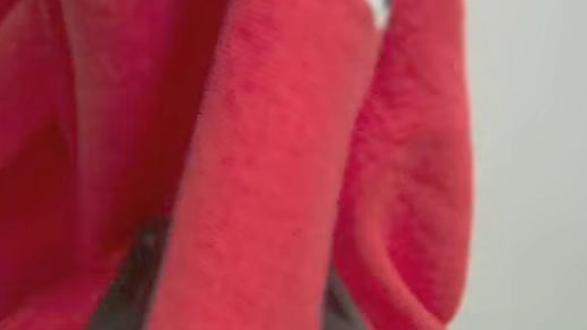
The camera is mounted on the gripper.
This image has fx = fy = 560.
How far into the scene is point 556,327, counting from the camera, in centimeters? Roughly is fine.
58 cm
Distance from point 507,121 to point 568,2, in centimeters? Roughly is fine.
11 cm
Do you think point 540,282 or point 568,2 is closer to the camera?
point 568,2
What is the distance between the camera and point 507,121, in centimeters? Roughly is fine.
54 cm
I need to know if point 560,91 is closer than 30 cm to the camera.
no
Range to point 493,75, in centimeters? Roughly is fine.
54 cm
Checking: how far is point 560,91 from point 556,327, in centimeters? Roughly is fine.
24 cm
